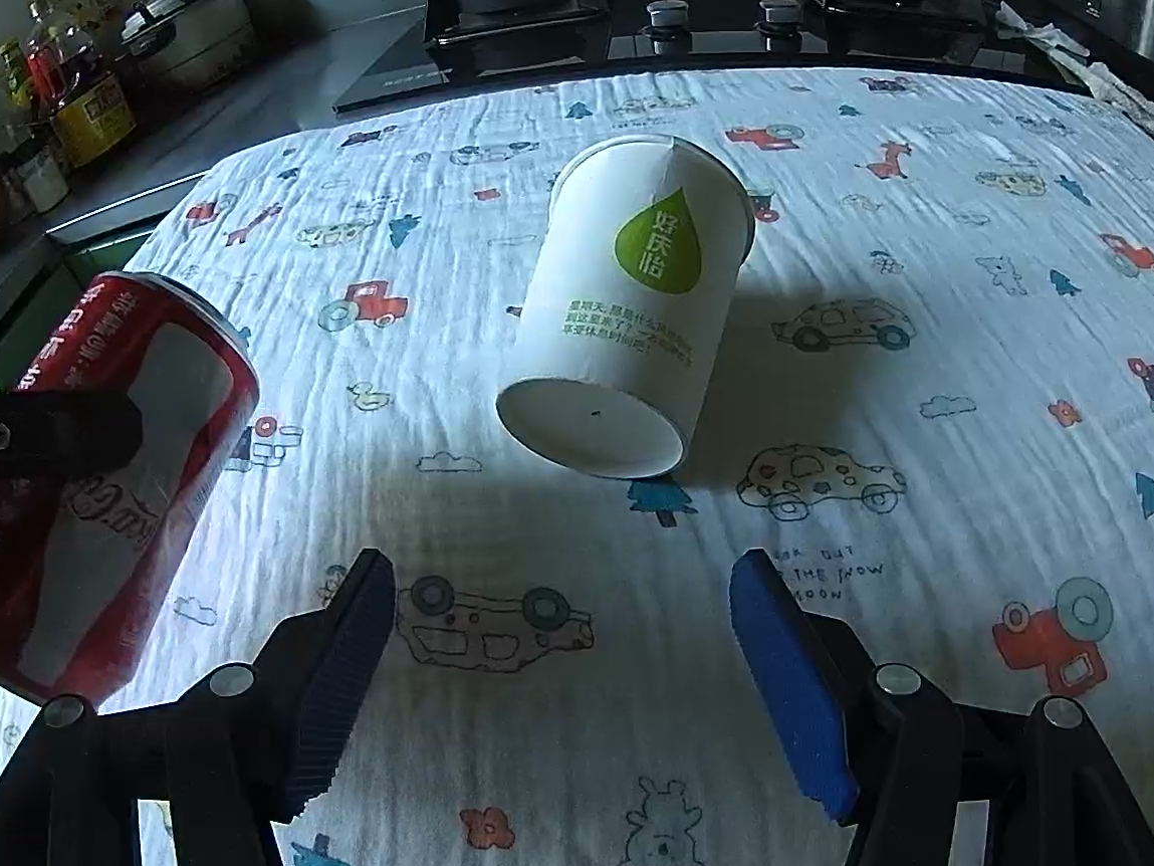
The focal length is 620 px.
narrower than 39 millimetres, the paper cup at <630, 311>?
No.
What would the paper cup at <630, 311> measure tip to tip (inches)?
4.0
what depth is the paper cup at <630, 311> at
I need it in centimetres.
14.7
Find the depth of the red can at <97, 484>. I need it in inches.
4.3
